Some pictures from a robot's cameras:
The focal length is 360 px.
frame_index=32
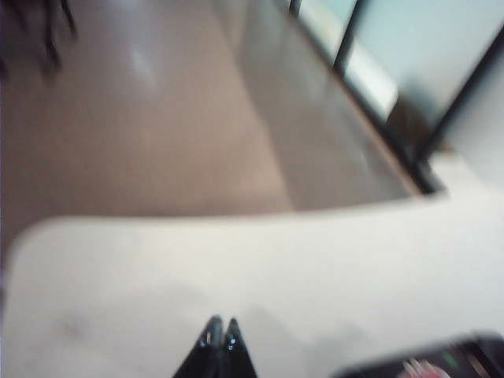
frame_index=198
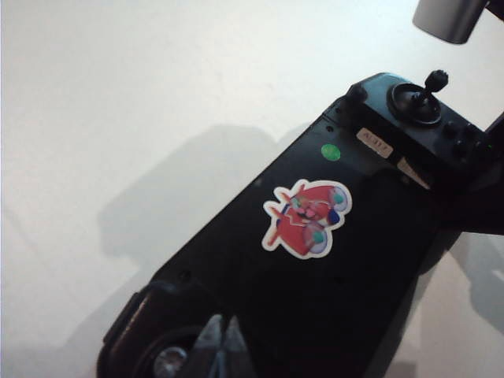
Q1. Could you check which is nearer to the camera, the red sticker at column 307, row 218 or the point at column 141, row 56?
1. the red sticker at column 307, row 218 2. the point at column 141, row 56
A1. 1. the red sticker at column 307, row 218

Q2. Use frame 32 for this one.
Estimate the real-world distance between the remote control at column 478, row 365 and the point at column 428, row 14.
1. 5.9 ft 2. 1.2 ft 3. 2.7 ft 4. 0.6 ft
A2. 1. 5.9 ft

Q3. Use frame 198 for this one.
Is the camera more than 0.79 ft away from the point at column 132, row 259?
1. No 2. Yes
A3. 1. No

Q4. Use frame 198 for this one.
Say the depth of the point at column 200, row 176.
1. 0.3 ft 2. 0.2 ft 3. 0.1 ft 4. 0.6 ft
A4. 4. 0.6 ft

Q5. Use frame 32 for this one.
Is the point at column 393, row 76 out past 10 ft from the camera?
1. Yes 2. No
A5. 2. No

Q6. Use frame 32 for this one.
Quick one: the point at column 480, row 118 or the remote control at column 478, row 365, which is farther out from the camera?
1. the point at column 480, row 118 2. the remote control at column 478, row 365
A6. 1. the point at column 480, row 118

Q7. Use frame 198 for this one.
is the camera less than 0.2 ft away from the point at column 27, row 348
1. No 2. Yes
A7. 1. No

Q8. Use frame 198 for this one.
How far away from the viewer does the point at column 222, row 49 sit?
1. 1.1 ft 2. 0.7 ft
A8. 2. 0.7 ft

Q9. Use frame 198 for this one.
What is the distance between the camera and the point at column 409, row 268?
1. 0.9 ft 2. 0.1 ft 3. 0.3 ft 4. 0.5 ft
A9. 4. 0.5 ft

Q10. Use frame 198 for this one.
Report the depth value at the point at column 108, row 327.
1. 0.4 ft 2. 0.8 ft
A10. 1. 0.4 ft

